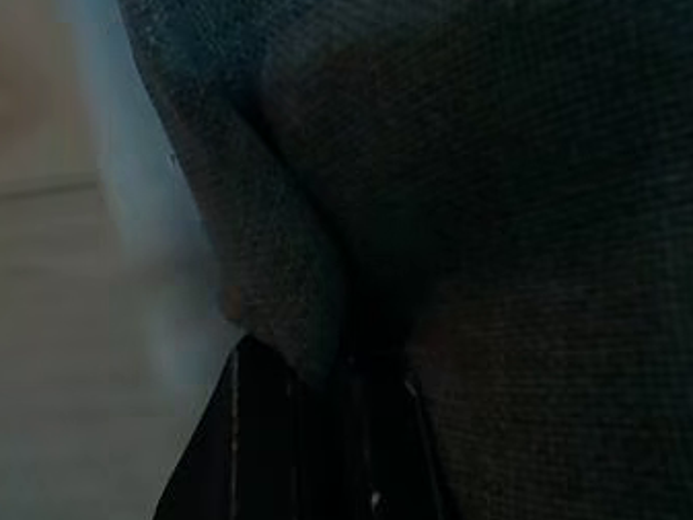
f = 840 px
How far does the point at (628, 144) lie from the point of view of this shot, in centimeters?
Roughly 6.4 cm.
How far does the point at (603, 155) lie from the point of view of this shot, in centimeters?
Roughly 6.5 cm.
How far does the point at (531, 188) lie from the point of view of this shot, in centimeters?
Roughly 6.8 cm.
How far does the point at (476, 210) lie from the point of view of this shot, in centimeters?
Roughly 7.2 cm.
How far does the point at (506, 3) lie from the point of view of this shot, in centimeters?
Roughly 6.3 cm.
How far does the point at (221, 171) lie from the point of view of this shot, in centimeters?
Roughly 8.3 cm.
